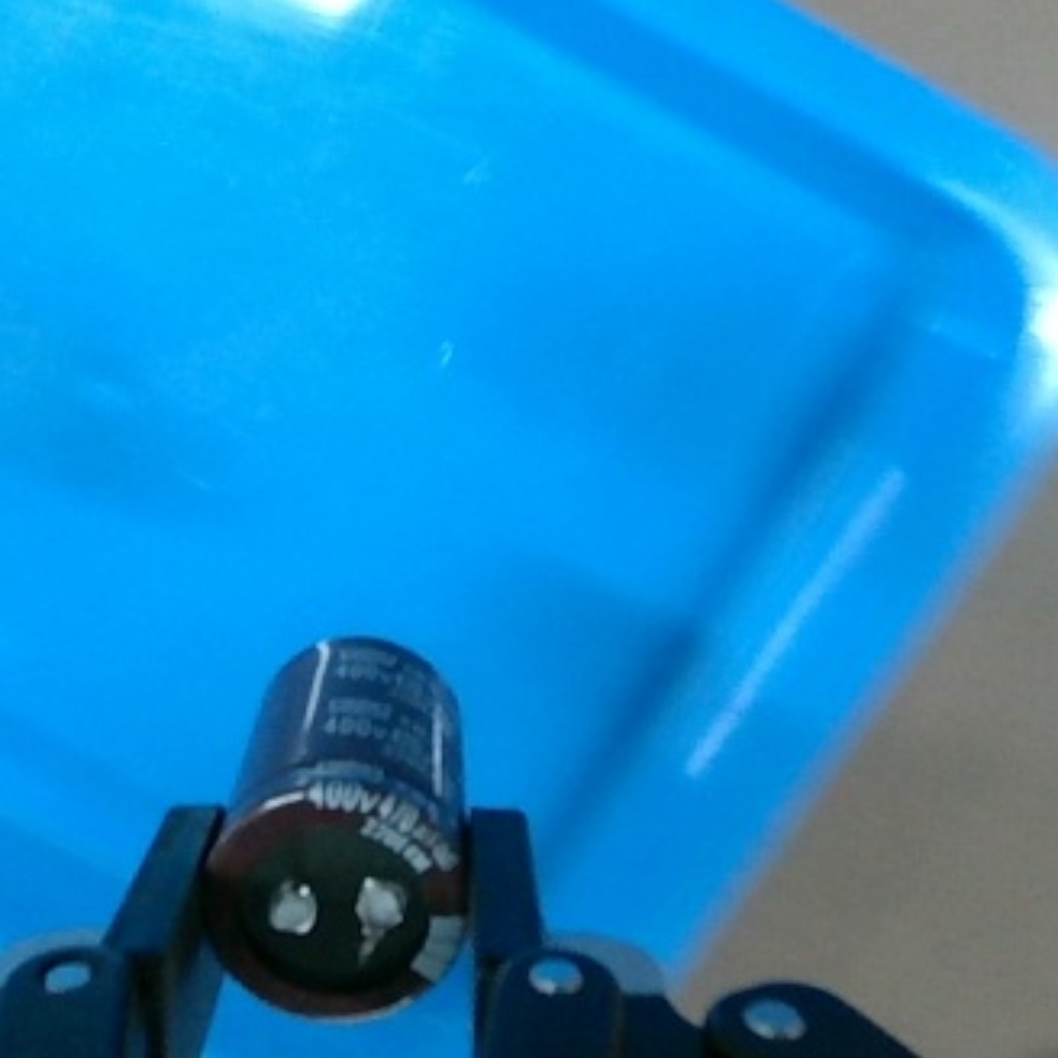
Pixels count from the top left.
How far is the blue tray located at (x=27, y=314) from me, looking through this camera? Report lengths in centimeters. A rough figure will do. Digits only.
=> 27
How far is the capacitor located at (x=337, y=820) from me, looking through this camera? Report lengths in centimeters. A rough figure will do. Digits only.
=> 14
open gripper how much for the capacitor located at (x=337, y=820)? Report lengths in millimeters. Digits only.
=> 28
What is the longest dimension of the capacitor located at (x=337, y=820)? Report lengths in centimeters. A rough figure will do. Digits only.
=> 5
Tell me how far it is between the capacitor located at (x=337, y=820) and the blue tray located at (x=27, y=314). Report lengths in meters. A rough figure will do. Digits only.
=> 0.17
